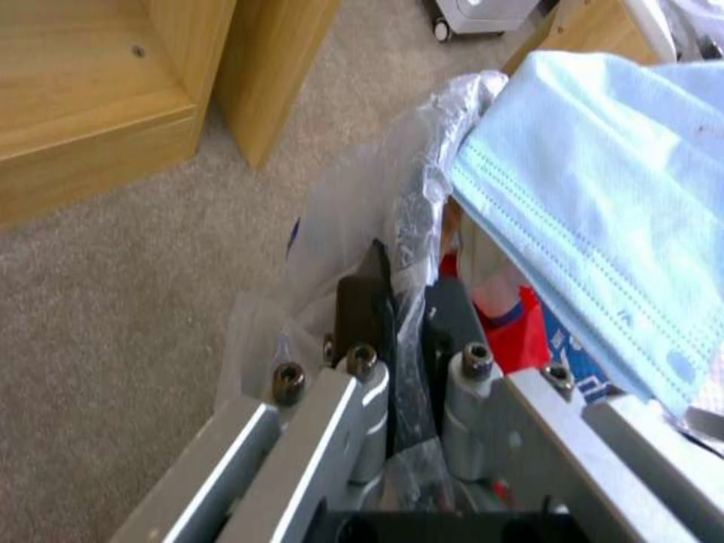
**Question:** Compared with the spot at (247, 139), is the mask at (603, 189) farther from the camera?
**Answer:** no

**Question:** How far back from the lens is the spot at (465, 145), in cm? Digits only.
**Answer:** 14.0

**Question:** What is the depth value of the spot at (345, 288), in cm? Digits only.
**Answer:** 11.1

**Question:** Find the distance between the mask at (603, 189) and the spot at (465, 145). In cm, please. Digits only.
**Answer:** 4.9

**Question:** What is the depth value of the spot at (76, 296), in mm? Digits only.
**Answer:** 405

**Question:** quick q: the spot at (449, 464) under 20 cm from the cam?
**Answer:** yes

